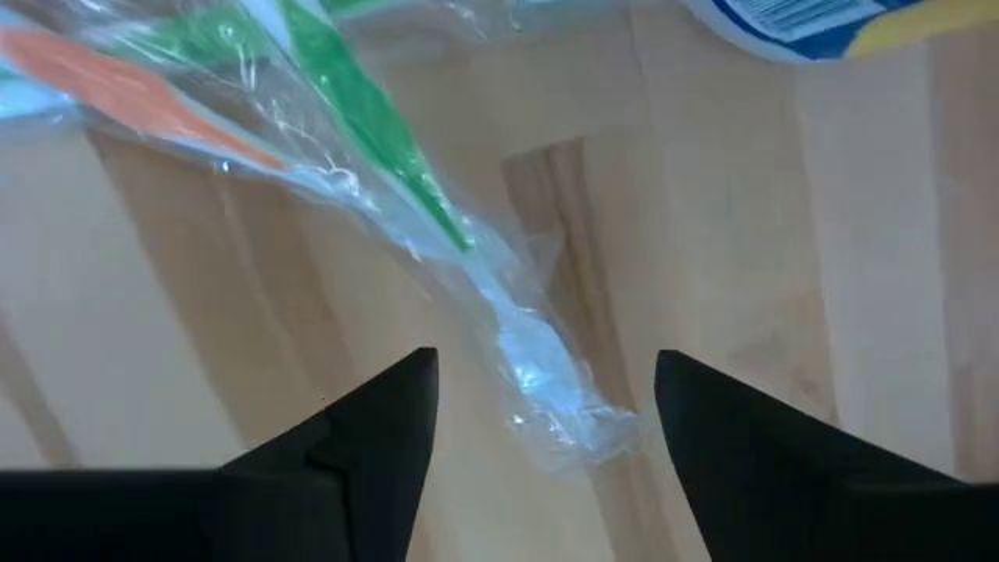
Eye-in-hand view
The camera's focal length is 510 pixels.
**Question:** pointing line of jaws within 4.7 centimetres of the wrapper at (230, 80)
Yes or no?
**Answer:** no

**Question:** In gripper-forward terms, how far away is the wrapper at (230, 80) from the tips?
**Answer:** 2.8 centimetres

